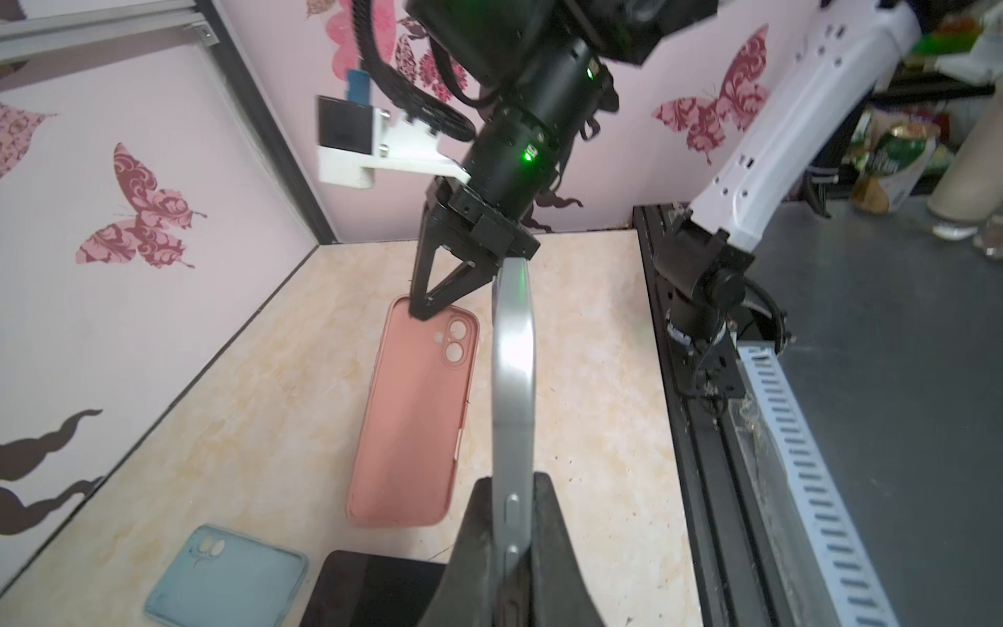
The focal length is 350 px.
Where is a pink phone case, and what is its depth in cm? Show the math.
Pixel: (419, 388)
Edges: (367, 408), (462, 427)
Apparent span = sqrt((462 - 367)^2 + (427 - 408)^2) = 97 px
Real span ≈ 7.2 cm
Distance = focal length * real span / apparent span = 350 * 7.2 / 97 = 26.0 cm
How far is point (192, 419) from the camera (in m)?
0.507
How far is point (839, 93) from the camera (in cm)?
28.8
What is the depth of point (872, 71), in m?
0.279
